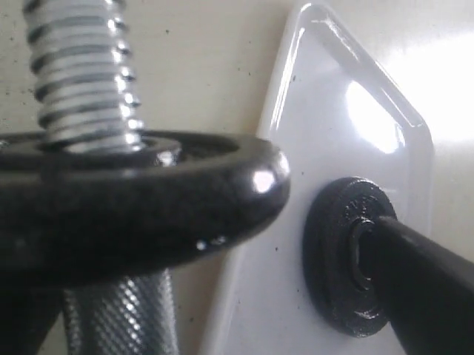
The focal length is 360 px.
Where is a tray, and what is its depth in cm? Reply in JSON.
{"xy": [311, 111], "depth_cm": 22.9}
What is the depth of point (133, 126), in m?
0.09
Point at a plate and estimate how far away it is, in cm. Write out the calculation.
Location: (337, 274)
Edges: (340, 330), (354, 176)
Size in pixels = √((354 - 340)² + (330 - 176)²) = 155 px
Actual size ≈ 8.8 cm
Depth = focal length · actual size / size in pixels = 360 · 8.8 / 155 = 20.4 cm
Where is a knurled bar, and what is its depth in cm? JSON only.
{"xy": [122, 319], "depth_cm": 8.0}
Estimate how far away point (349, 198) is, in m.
0.22
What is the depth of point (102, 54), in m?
0.09
